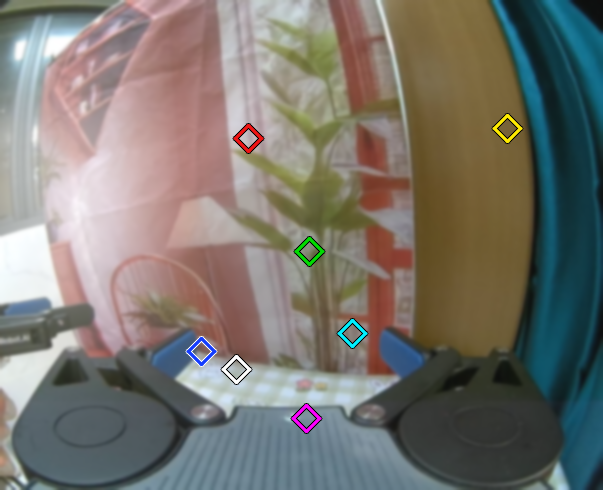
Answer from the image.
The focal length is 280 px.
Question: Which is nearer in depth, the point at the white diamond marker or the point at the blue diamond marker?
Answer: the point at the white diamond marker

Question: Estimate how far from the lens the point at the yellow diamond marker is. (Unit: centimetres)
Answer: approx. 45.5 centimetres

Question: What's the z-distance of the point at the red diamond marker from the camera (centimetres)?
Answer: approx. 60.4 centimetres

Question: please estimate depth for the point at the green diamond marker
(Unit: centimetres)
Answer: approx. 65.7 centimetres

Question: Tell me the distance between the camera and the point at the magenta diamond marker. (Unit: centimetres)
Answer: approx. 5.6 centimetres

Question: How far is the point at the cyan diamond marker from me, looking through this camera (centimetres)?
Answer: approx. 69.6 centimetres

